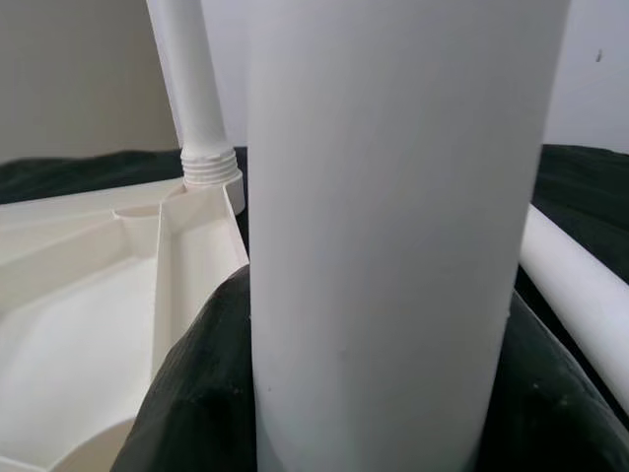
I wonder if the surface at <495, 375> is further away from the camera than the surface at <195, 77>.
Nope.
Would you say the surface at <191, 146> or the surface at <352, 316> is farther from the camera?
The surface at <191, 146>.
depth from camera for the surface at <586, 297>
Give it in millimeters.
242 mm.
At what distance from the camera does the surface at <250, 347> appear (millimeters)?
63 mm.
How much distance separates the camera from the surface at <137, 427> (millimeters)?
57 mm.
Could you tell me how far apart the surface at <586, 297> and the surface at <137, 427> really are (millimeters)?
265 mm.
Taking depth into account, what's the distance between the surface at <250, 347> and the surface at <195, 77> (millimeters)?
410 mm.
